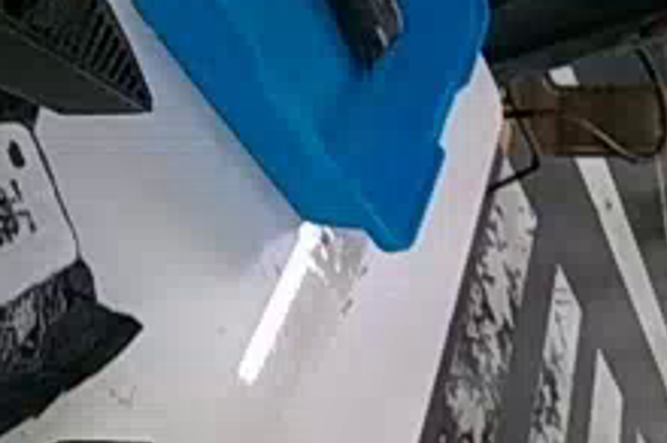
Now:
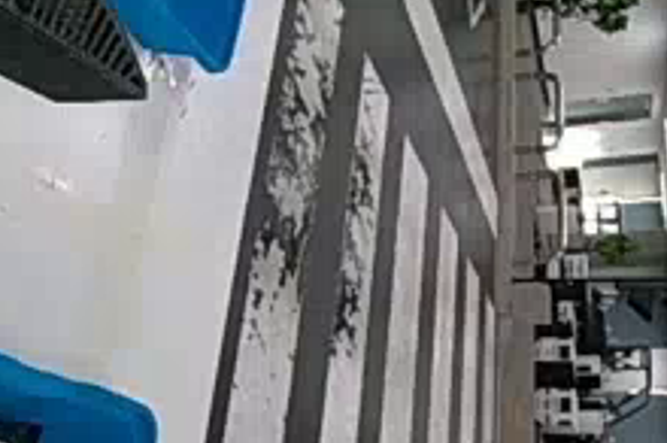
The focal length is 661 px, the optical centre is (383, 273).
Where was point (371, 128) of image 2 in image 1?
[561, 341]
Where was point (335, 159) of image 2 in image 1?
[521, 372]
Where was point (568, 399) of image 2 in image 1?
out of view
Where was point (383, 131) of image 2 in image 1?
[574, 345]
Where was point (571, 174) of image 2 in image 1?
out of view
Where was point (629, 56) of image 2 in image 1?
out of view
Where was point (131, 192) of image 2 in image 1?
[255, 414]
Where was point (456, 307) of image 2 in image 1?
out of view
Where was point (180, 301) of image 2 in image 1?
out of view
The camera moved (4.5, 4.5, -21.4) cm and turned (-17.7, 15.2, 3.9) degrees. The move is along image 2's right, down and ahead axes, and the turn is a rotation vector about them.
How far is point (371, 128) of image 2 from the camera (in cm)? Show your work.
In image 1: (561, 341)
Lens distortion: small
Corrected for the turn = (561, 341) rotated by (17.7, -15.2, -3.9) degrees = (379, 129)
Disparity in x = 379 − 371 = 8 px, too small to triangulate
Estimated depth ≈ 352.3 cm
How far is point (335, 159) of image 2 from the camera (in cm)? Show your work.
In image 1: (521, 372)
Lens distortion: small
Corrected for the turn = (521, 372) rotated by (17.7, -15.2, -3.9) degrees = (342, 162)
Disparity in x = 342 − 335 = 7 px, too small to triangulate
Estimated depth ≈ 303.8 cm
